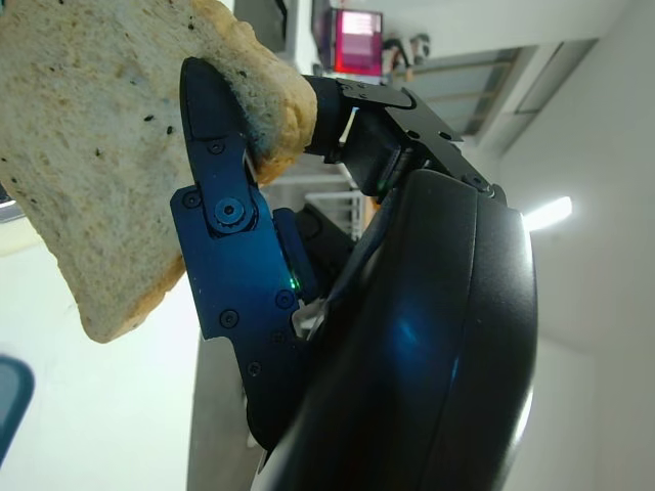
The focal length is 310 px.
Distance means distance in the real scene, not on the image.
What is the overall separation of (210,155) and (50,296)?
38.7 cm

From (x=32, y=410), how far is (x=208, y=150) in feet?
1.364

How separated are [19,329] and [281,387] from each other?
0.388 m

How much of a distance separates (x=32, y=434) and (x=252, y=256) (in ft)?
1.394

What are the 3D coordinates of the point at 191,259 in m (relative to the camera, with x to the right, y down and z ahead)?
(-0.030, 0.004, 0.073)

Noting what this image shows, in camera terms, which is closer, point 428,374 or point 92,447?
point 428,374

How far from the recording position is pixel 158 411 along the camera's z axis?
1.614 ft

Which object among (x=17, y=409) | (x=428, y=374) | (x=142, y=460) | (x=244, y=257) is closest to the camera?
(x=428, y=374)

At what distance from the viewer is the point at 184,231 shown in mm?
74

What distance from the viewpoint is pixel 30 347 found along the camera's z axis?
0.318 m

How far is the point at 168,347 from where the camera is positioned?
0.516m

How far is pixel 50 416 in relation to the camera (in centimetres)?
33.4

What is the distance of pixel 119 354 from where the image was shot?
42.5 centimetres

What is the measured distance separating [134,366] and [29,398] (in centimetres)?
14.2

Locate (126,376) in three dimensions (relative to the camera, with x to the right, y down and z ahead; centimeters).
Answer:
(-27.4, 19.2, 43.6)

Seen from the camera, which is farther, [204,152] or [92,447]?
[92,447]

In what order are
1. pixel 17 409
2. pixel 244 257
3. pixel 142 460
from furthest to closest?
1. pixel 142 460
2. pixel 17 409
3. pixel 244 257

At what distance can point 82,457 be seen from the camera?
367 millimetres

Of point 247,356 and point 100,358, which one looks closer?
point 247,356

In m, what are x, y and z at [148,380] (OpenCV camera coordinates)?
(-0.264, 0.214, 0.476)

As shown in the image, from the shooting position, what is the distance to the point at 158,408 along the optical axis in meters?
0.492

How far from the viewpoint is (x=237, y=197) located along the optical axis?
0.076 meters

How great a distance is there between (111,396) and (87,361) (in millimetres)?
67
